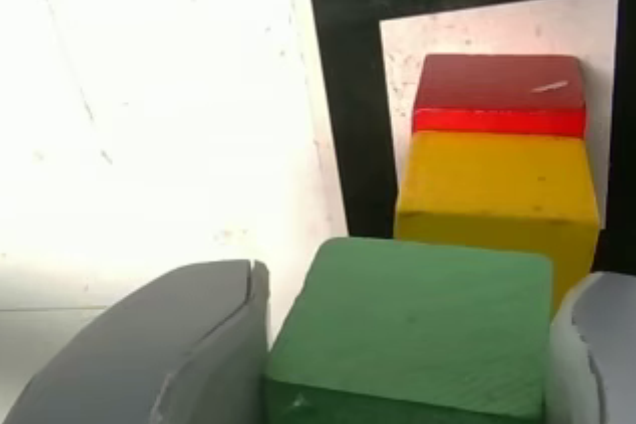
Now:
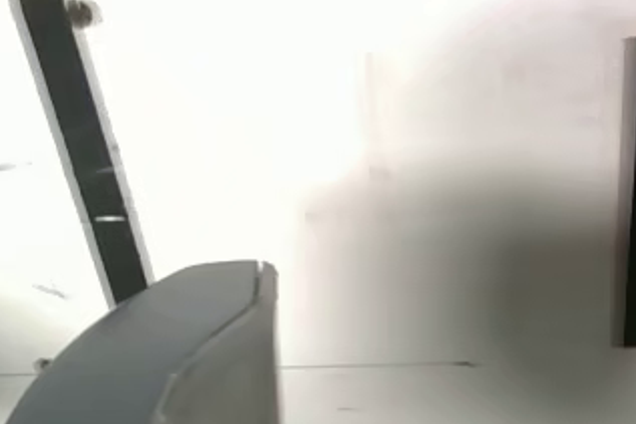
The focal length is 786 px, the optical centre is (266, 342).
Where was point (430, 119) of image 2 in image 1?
[127, 52]
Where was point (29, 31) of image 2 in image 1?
out of view
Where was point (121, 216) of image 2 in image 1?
out of view
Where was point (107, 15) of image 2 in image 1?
out of view
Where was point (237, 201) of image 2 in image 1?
out of view
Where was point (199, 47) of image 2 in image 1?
out of view
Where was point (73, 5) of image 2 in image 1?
out of view
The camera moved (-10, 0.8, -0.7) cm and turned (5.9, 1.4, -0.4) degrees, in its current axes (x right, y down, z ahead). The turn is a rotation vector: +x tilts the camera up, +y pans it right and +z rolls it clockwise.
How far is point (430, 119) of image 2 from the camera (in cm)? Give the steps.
Same point in image 1: (127, 52)
Lens distortion: small
Without the rotation = (127, 52) rotated by (-5.9, -1.4, 0.4) degrees = (114, 139)
Disparity in x = 114 − 430 = -316 px
Pixels from centre = 114 − 266 = -152 px
Depth = (focal length × move right − pixels from centre × move ahead) / disparity = (786 × (-10) − (-152) × (-0.7)) / (-316) = (-7860 − 106.4) / (-316) = -7966.4 / (-316) = 25.2 cm
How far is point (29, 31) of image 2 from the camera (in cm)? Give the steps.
Same point in image 1: out of view, so can't triangulate
Estimated depth ≈ 26.3 cm
